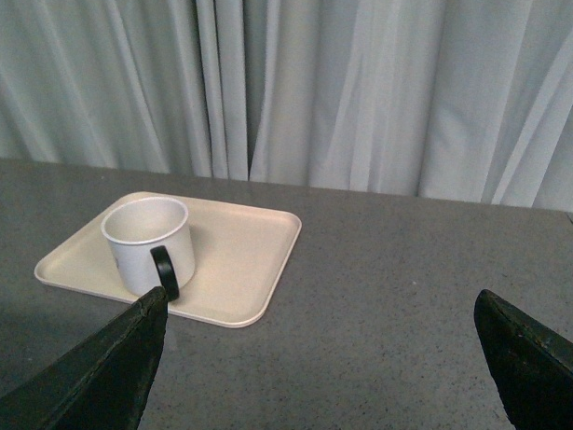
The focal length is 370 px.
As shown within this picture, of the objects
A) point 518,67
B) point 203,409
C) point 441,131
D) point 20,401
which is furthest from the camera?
point 441,131

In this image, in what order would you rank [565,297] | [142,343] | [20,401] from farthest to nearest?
[565,297] > [142,343] > [20,401]

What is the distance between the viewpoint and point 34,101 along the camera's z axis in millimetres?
724

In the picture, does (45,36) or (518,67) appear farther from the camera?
(45,36)

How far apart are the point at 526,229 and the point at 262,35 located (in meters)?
0.487

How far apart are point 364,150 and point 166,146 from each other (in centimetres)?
37.0

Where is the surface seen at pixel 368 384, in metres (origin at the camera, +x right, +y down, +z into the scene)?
(0.075, 0.155, 0.337)

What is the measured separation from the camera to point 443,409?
31.5 cm

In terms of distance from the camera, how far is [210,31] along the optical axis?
54.0cm

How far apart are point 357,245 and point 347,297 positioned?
0.105 m

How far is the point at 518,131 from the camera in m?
0.512

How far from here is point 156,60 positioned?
0.618 meters

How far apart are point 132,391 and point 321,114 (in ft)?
1.776

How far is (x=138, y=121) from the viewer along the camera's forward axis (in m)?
0.674

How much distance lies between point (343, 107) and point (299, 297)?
290 mm

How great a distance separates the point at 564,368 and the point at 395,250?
17.71 inches

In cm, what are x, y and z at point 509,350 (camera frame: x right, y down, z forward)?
(5.1, 3.1, 8.4)

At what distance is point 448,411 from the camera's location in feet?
1.029

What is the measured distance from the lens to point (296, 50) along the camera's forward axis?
549 millimetres

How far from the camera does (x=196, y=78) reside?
0.598 m

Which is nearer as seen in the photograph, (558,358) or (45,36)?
(558,358)

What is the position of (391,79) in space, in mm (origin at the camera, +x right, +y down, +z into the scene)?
(151, -194, 530)

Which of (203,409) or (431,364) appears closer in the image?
(203,409)
